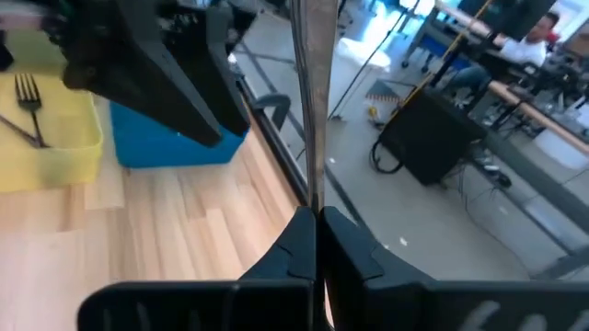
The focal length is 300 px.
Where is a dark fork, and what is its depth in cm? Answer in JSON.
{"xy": [25, 86], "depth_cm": 43.6}
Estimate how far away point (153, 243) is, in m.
0.35
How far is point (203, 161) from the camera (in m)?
0.46
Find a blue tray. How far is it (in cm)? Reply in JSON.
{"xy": [152, 147], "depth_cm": 39.6}
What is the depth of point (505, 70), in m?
2.29
